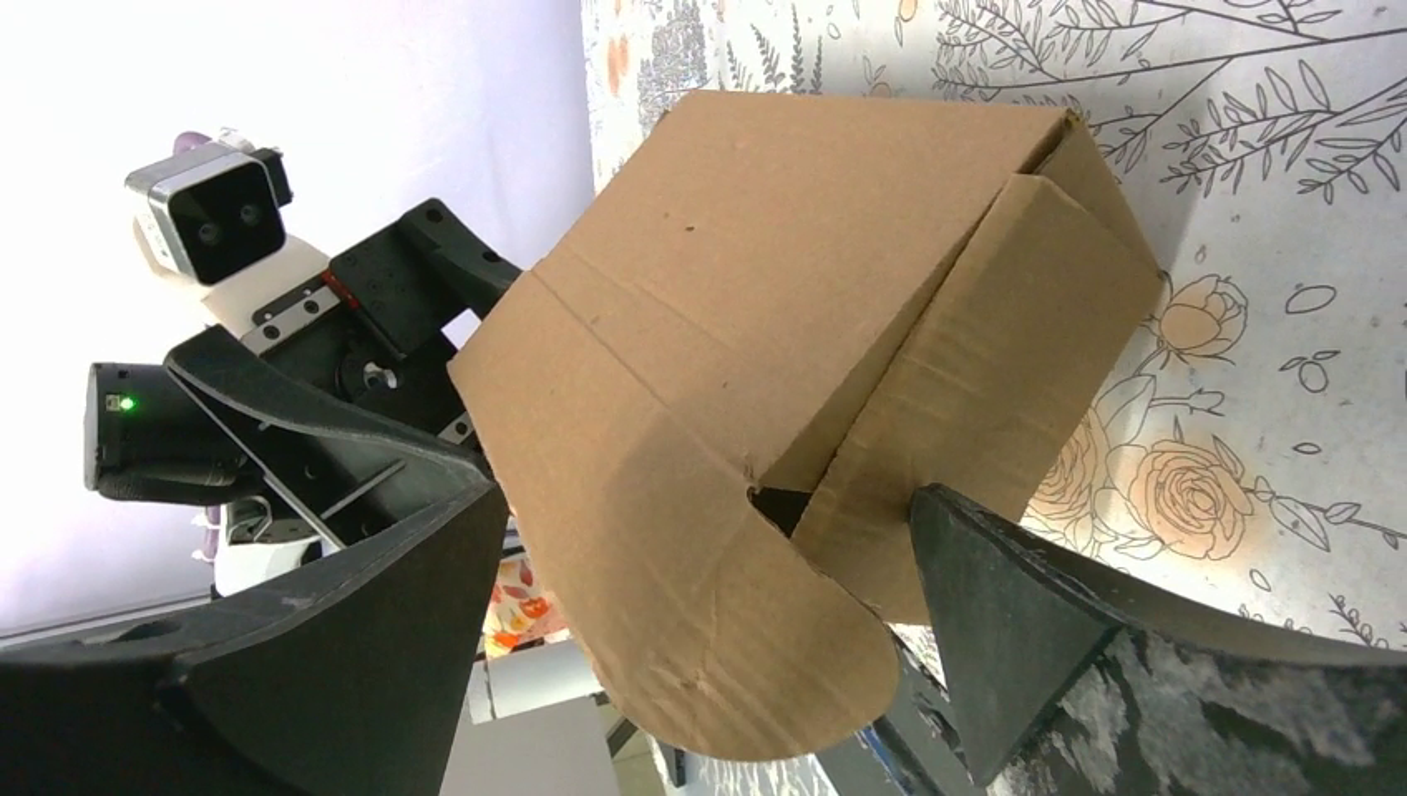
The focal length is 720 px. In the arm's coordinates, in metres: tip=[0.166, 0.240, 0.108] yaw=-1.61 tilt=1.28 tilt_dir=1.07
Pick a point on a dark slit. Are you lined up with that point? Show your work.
Dark slit: pixel (777, 503)
Where the gripper would land if it went straight down: (1094, 424)
Error right in the picture ≈ 0.017 m, after correcting for the viewing angle (in raw pixels, the point is left of the landing spot)
Error up in the picture ≈ 0.007 m, after correcting for the viewing angle (in raw pixels, the point is below the landing spot)
Picture right, in the arm's axes = (cos(yaw), sin(yaw)) = (cos(-1.61), sin(-1.61)) = (-0.039, -0.999)
Picture up, in the arm's axes = (-sin(yaw), cos(yaw)) = (0.999, -0.039)
Move = error right × picture right + error up × picture up = 0.017 × (-0.039, -0.999) + 0.007 × (0.999, -0.039) = (0.006, -0.017) m
Goal = tip + move = (0.166, 0.240) + (0.006, -0.017) = (0.172, 0.223) m
Distance to move = √(0.006² + (-0.017)²) = 0.018 m
Lined up (within 0.02 m)? 0.018 < 0.02, so yes
